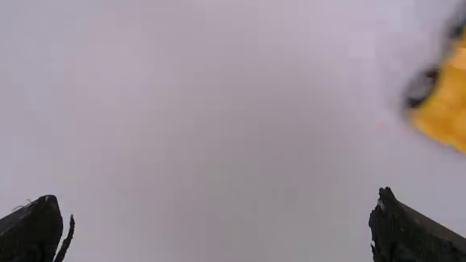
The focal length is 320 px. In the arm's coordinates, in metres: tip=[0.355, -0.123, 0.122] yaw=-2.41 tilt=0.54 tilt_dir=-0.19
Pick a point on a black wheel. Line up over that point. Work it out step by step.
Black wheel: at (421, 86)
Where the gripper would land: (283, 138)
Error right in the image: about 0.090 m
Error up in the image: about 0.039 m
Image right, in the arm's axes = (cos(yaw), sin(yaw)) = (cos(-2.41), sin(-2.41)) = (-0.744, -0.668)
Image up, in the arm's axes = (-sin(yaw), cos(yaw)) = (0.668, -0.744)
Move = error right * image right + error up * image up = 0.090 * (-0.744, -0.668) + 0.039 * (0.668, -0.744) = (-0.041, -0.089) m
New position = tip + move = (0.355, -0.123) + (-0.041, -0.089) = (0.314, -0.212) m
Length of the move = sqrt((-0.041)^2 + (-0.089)^2) = 0.098 m
Lined up before moving (within 0.02 m)? 0.098 >= 0.02, so no
